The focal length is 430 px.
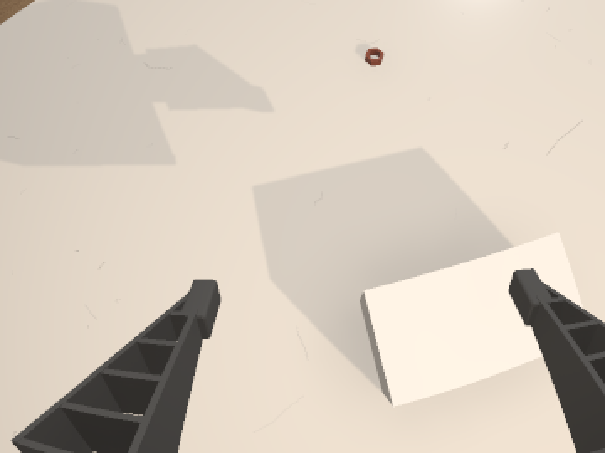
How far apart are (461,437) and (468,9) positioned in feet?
0.820

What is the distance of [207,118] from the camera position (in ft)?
0.769

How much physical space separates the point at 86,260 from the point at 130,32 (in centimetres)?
15.6

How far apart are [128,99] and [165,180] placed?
63mm

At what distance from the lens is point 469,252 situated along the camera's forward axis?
20.2 cm

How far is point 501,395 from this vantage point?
18.2 centimetres

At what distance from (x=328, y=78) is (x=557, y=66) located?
14.5 centimetres

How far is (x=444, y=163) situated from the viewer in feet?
0.705

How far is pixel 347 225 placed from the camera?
21.1cm

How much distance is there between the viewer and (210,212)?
0.220 m

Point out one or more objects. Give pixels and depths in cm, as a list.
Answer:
- nut (373,52): 23.4 cm
- block (459,321): 15.3 cm

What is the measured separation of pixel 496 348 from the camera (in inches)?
5.84

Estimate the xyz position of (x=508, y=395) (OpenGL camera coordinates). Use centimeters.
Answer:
(9.6, -8.4, -18.2)

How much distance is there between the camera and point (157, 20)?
259mm

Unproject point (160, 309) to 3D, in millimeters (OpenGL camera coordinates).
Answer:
(-71, -43, -209)
